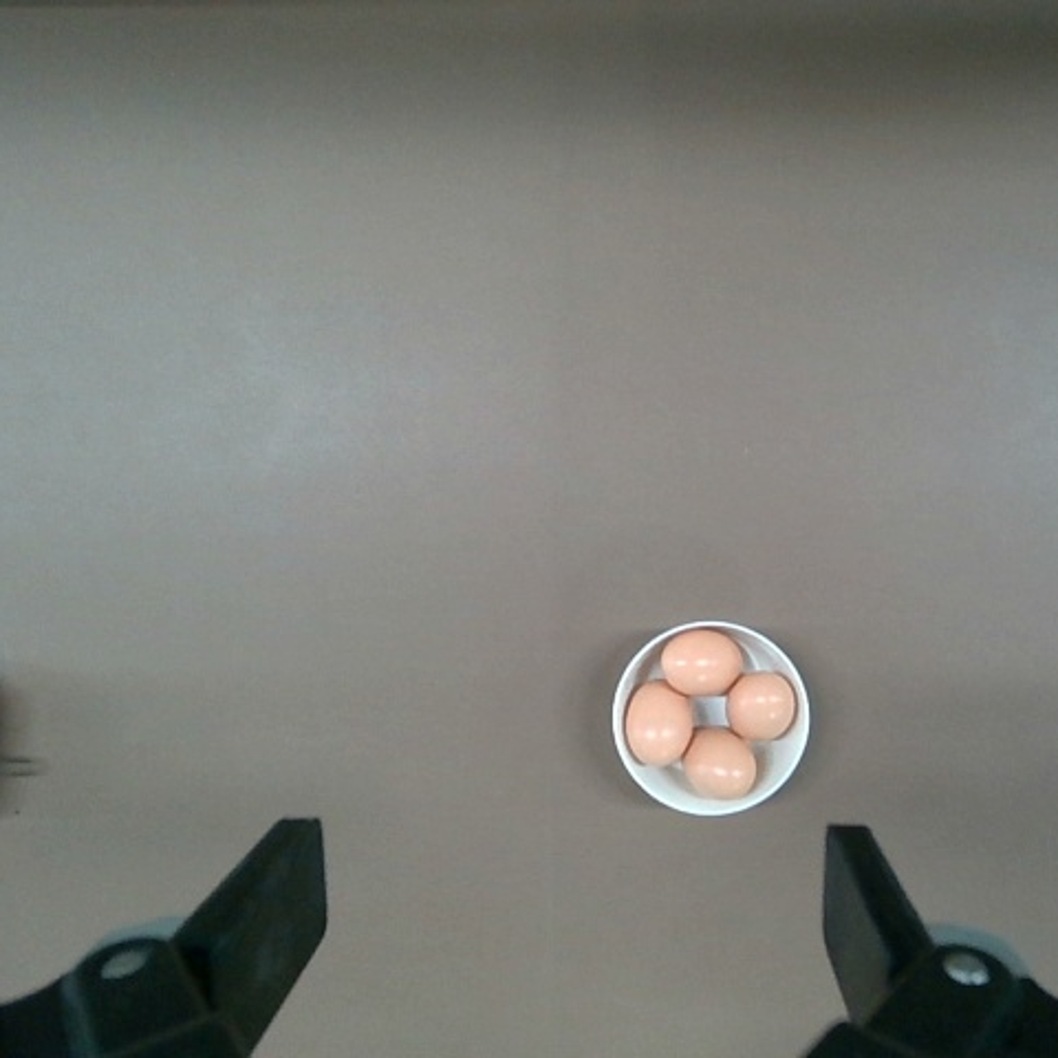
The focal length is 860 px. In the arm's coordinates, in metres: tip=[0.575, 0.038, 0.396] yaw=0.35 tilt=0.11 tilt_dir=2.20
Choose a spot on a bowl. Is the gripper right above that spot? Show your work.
Bowl: at (776, 759)
Where the gripper would land: (635, 617)
Gap right in the image ~ 0.088 m
Gap up in the image ~ -0.086 m
Image right, in the arm's axes = (cos(yaw), sin(yaw)) = (cos(0.35), sin(0.35)) = (0.939, 0.343)
Image up, in the arm's axes = (-sin(yaw), cos(yaw)) = (-0.343, 0.939)
Move = gap right * image right + gap up * image up = 0.088 * (0.939, 0.343) + (-0.086) * (-0.343, 0.939) = (0.112, -0.051) m
Target = tip + move = (0.575, 0.038) + (0.112, -0.051) = (0.687, -0.013) m
Length of the move = sqrt(0.112**2 + (-0.051)**2) = 0.123 m
Lined up (within 0.02 m)? 0.123 >= 0.02, so no
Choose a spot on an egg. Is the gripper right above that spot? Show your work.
Egg: at (704, 660)
Where the gripper would land: (635, 617)
Gap right in the image ~ 0.043 m
Gap up in the image ~ -0.022 m
Image right, in the arm's axes = (cos(yaw), sin(yaw)) = (cos(0.35), sin(0.35)) = (0.939, 0.343)
Image up, in the arm's axes = (-sin(yaw), cos(yaw)) = (-0.343, 0.939)
Move = gap right * image right + gap up * image up = 0.043 * (0.939, 0.343) + (-0.022) * (-0.343, 0.939) = (0.048, -0.006) m
Target = tip + move = (0.575, 0.038) + (0.048, -0.006) = (0.623, 0.032) m
Length of the move = sqrt(0.048**2 + (-0.006)**2) = 0.048 m
Lined up (within 0.02 m)? 0.048 >= 0.02, so no
